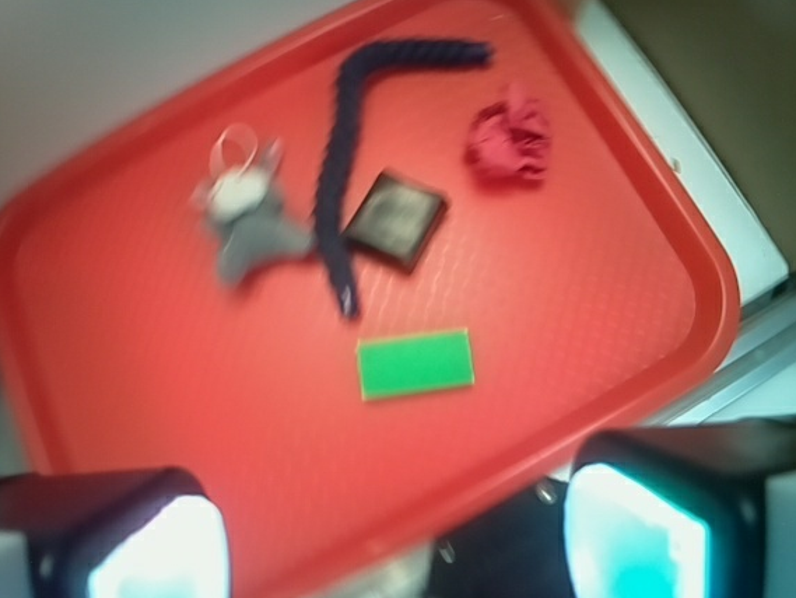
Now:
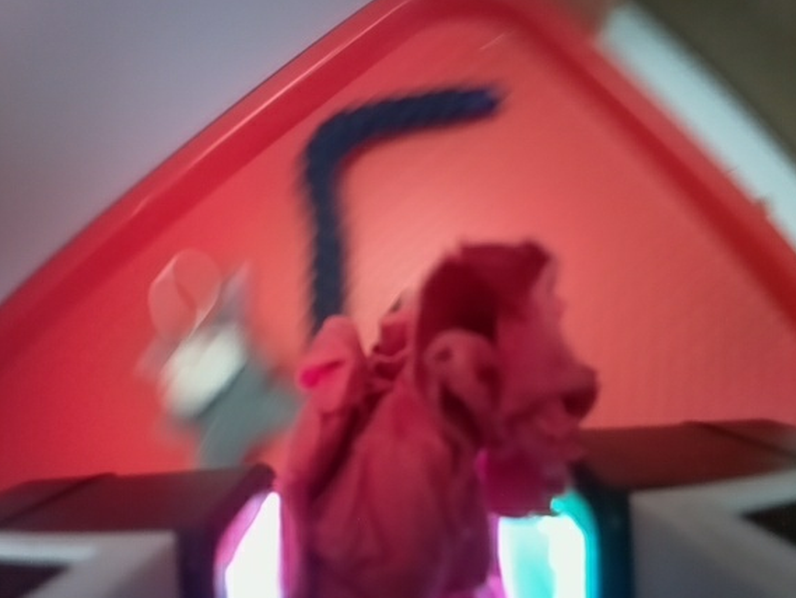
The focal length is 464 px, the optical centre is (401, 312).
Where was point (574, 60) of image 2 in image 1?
[550, 38]
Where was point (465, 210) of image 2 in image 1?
[449, 129]
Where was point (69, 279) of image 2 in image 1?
[149, 127]
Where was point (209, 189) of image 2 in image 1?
[266, 83]
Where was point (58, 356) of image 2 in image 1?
[125, 183]
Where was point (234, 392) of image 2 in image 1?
[256, 211]
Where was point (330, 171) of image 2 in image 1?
[357, 81]
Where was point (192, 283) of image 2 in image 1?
[239, 146]
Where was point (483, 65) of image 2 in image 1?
[484, 31]
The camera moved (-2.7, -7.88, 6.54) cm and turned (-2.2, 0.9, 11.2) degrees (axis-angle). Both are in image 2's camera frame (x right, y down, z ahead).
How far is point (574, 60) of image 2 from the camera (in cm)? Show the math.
In image 1: (550, 38)
Lens distortion: too large to triangulate
Depth ≈ 20.5 cm
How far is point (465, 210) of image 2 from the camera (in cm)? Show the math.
In image 1: (449, 129)
Lens distortion: small
With the camera's turn undone = (449, 129) rotated by (2.2, -0.9, -11.2) degrees = (404, 103)
Parallax in y = 103 − 210 = -107 px
Pixels from centre = 103 − 312 = -209 px
Depth = (focal length × move down − pixels from centre × move ahead) / parallax = (464 × (-7.88) − (-209) × 6.54) / (-107) = (-3656.32 − (-1366.86)) / (-107) = -2289.46 / (-107) = 21.4 cm
